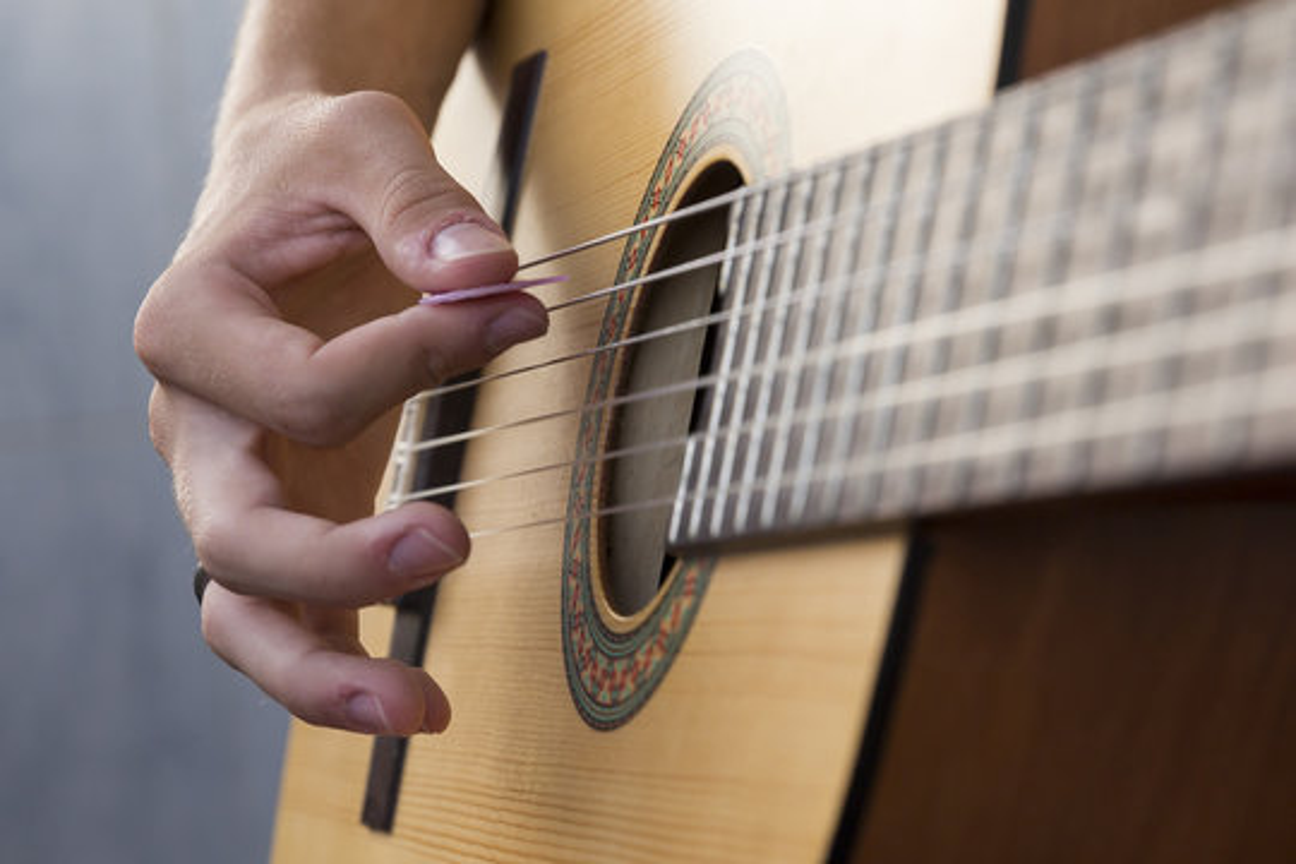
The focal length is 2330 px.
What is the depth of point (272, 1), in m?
0.550
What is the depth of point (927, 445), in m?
0.321
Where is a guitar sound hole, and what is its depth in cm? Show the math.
Pixel: (661, 414)
Endpoints: (618, 610), (709, 169)
Size in the image = √((709 − 618)² + (610 − 169)²) = 450 px
Physical size ≈ 8.5 cm
Depth = focal length × physical size ÷ size in the image = 2330 × 8.5 ÷ 450 = 44.0 cm
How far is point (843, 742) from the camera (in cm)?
33.4
